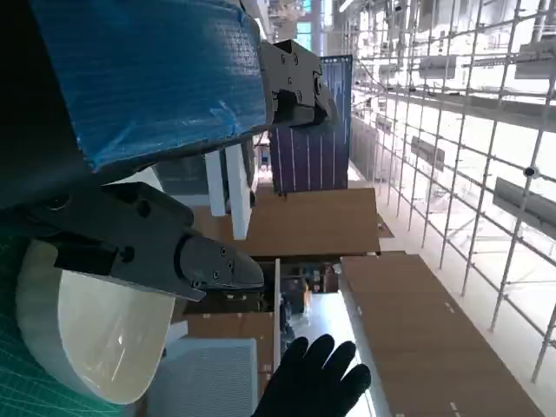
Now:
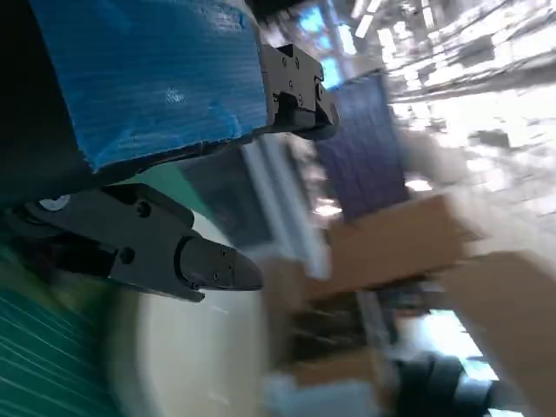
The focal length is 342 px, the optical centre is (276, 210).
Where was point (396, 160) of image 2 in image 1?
[341, 148]
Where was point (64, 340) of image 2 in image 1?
out of view
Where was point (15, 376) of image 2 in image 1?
out of view
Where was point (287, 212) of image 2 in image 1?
[226, 171]
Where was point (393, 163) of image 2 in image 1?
[338, 151]
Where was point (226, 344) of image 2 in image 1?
[138, 295]
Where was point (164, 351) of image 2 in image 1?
[74, 294]
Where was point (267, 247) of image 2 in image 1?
[197, 199]
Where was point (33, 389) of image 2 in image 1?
out of view
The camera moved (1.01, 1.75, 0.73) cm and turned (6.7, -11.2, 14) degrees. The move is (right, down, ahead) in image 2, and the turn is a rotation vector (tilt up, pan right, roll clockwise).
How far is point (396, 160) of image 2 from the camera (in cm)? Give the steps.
In image 1: (341, 148)
Lens distortion: small
Corrected for the turn = (341, 148) rotated by (-6.7, 11.2, -14) degrees = (398, 163)
Shift in y = 163 − 160 = 3 px, too small to triangulate
Depth by eye ≈ 159.5 cm
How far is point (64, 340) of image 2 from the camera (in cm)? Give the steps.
In image 1: out of view, so can't triangulate
Depth by eye ≈ 23.2 cm
